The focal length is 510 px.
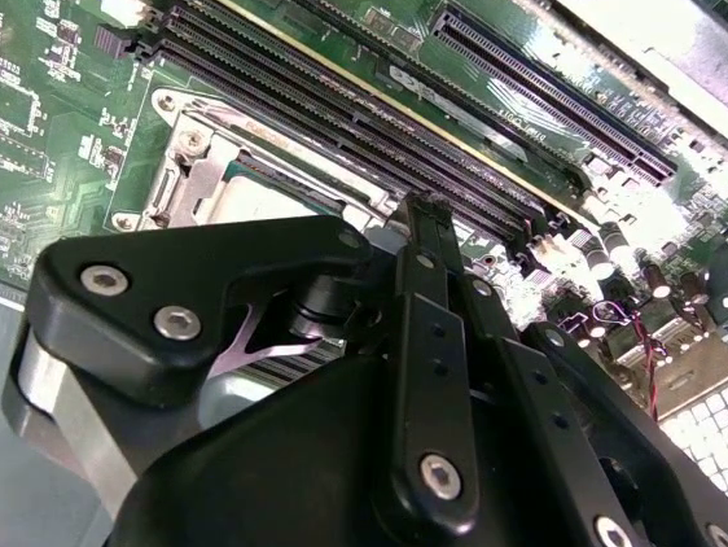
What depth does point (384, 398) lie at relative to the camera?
7.9cm

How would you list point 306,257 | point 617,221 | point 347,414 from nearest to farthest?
point 347,414
point 306,257
point 617,221

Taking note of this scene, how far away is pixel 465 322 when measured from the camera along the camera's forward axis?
0.11 metres

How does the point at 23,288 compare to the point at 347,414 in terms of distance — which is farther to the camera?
the point at 23,288

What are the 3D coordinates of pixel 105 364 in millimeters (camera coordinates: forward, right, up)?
(71, -35, -12)

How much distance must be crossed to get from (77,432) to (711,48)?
111mm

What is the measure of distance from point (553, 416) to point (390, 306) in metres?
0.04

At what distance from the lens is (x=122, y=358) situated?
69 millimetres

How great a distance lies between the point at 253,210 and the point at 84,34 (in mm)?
72

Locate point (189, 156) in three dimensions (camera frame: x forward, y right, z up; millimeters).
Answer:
(172, -58, 39)

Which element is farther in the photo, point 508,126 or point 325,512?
point 508,126

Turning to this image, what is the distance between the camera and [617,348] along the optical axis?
20.7 centimetres

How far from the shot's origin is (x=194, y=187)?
17.5 centimetres

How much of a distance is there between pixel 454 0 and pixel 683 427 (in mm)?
169

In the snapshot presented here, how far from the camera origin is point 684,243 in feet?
0.60

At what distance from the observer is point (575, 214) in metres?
0.14

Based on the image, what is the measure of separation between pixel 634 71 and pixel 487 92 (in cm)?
7.5

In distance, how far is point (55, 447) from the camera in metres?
0.08

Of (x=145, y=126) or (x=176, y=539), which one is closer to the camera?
(x=176, y=539)

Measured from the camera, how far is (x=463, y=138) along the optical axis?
132 mm

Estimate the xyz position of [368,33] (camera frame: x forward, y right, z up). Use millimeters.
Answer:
(145, 1, 69)

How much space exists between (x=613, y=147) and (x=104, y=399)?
148 millimetres

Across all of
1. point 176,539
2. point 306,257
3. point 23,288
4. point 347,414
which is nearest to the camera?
point 176,539
